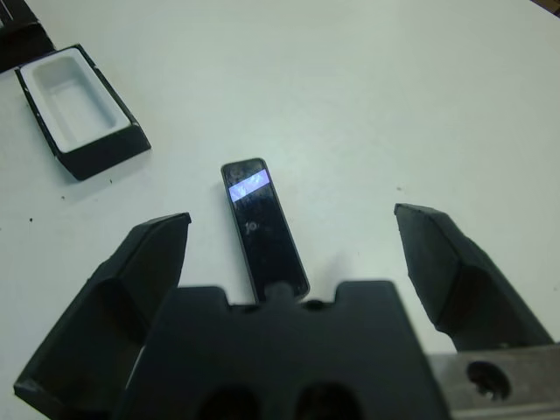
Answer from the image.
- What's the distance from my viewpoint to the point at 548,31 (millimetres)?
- About 317 millimetres from the camera.
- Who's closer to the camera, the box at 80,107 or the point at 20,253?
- The point at 20,253 is the nearer one.
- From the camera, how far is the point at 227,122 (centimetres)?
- Close to 20.0 centimetres.
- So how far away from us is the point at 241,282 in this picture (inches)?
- Somewhere near 5.8 inches.
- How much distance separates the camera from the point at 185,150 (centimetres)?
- Its depth is about 18.5 centimetres.
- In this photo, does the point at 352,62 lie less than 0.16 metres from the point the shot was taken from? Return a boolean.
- False
